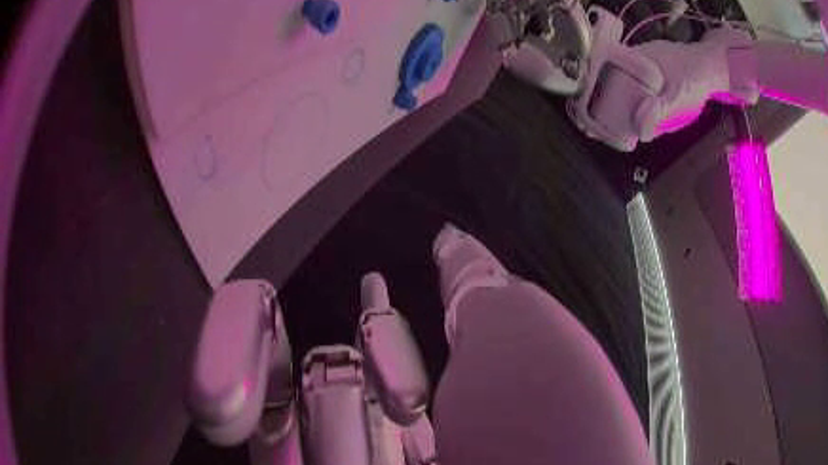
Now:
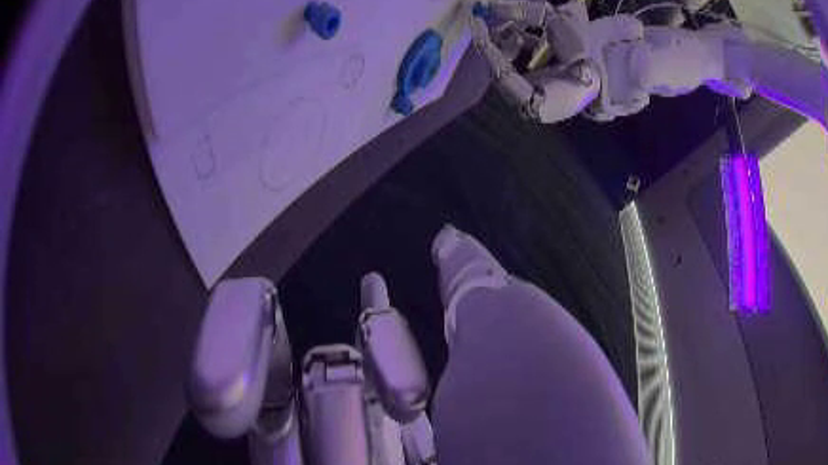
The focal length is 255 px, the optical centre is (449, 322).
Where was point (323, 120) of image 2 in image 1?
[325, 117]
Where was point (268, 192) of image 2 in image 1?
[271, 191]
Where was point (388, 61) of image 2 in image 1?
[389, 56]
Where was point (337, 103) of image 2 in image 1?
[338, 99]
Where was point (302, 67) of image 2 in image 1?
[302, 63]
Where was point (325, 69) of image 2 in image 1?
[325, 65]
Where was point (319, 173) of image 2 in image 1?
[323, 171]
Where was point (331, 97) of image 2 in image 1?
[332, 94]
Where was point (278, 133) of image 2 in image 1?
[279, 131]
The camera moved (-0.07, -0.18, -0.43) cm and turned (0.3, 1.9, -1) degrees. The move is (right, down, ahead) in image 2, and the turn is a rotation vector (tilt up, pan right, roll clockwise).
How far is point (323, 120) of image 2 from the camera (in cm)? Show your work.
In image 1: (325, 117)
Lens distortion: too large to triangulate
Depth by eye ≈ 15.8 cm
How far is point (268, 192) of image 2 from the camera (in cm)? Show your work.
In image 1: (271, 191)
Lens distortion: too large to triangulate
Depth by eye ≈ 15.0 cm
